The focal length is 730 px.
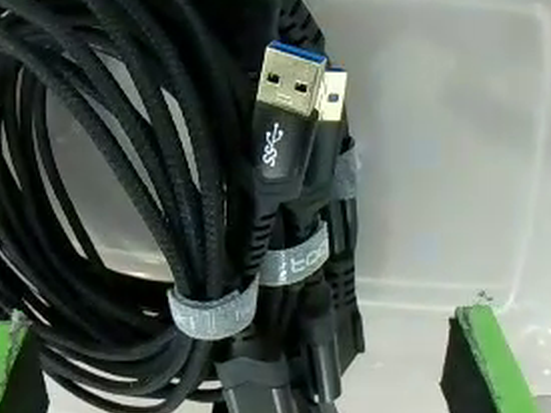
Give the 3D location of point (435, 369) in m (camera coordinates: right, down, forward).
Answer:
(0.068, 0.069, 0.298)

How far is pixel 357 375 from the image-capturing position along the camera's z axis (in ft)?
1.018

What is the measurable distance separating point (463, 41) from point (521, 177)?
5.4 cm

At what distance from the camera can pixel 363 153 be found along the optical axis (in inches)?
10.04

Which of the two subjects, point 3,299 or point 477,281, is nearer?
point 3,299

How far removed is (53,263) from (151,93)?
10.1 centimetres

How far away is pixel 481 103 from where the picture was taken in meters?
0.236

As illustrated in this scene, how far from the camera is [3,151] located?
9.06 inches

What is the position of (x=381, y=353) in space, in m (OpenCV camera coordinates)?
(0.044, 0.062, 0.299)

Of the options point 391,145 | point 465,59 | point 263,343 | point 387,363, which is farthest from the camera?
point 387,363

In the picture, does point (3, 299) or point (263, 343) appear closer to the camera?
point (263, 343)

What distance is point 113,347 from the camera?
0.770 ft

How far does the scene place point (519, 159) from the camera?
0.243 meters

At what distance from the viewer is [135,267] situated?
0.288 metres

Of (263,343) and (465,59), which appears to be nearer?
(263,343)

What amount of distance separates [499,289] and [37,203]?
0.173 meters

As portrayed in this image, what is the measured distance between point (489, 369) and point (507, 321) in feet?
0.543

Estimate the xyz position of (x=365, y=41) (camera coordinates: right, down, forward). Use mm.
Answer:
(30, -54, 235)

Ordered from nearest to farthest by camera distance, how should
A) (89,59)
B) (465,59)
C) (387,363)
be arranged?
(89,59) → (465,59) → (387,363)

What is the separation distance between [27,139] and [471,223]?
15.9 centimetres

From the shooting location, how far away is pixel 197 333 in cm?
18.2

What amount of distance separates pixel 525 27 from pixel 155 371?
0.533 feet

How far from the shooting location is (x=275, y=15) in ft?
0.590
